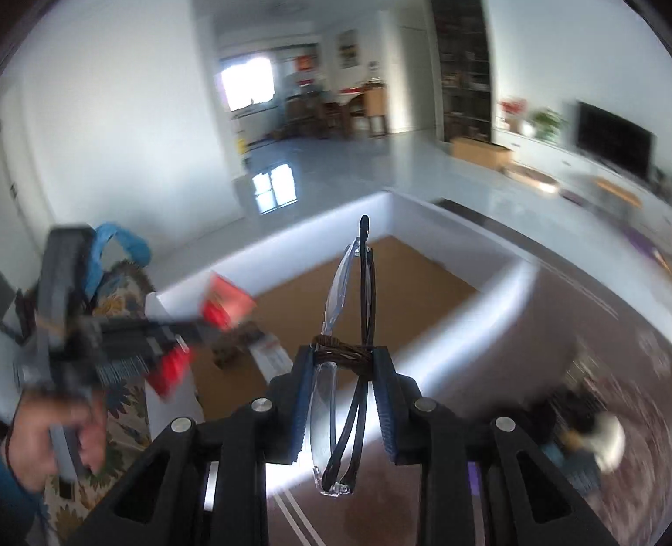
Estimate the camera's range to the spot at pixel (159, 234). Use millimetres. About 1695 millimetres.
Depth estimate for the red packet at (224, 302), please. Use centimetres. Roughly 22.6 centimetres from the viewpoint.
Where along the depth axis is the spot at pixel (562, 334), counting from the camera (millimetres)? Estimated at 287 millimetres.
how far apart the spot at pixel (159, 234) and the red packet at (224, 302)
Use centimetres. Close to 194.4 centimetres.
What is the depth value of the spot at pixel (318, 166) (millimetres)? Maybe 2965 millimetres.
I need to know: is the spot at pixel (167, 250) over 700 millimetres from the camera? yes
